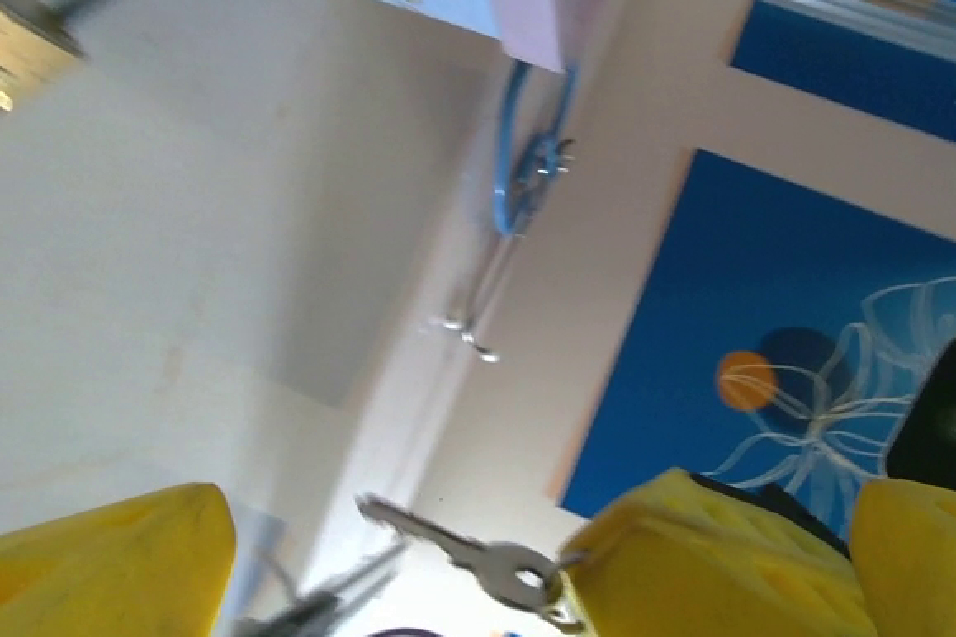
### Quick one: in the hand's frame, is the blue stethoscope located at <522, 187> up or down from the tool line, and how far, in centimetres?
8.7 down

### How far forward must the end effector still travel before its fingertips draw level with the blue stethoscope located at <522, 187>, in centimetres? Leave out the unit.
41.7

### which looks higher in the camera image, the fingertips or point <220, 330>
point <220, 330>

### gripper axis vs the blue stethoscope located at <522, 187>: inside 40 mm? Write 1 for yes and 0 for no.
0

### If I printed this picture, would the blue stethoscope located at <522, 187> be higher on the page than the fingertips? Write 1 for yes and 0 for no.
1

